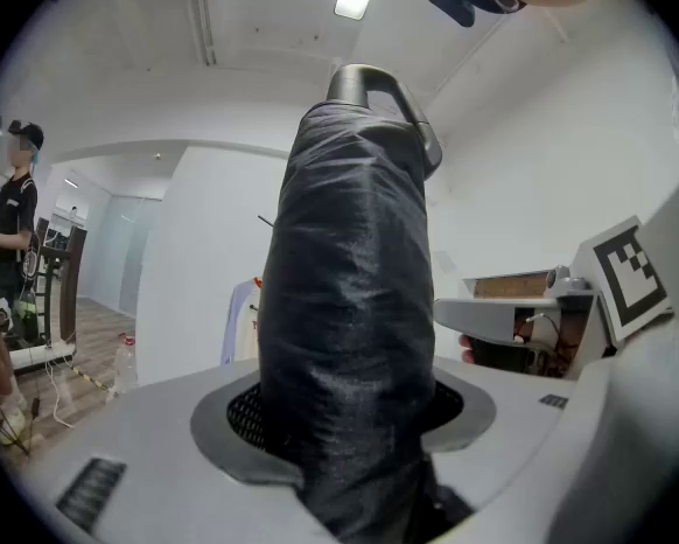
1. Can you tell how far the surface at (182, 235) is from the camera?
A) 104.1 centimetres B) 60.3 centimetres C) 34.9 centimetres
A
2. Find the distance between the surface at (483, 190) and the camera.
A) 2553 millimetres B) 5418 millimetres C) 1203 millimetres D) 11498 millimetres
C
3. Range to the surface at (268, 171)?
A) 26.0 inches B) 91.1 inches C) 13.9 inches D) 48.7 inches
D
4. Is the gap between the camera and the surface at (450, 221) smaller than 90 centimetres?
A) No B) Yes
A
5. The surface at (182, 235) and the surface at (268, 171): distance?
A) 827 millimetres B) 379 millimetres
A
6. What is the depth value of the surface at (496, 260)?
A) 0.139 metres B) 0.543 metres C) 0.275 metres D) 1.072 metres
D
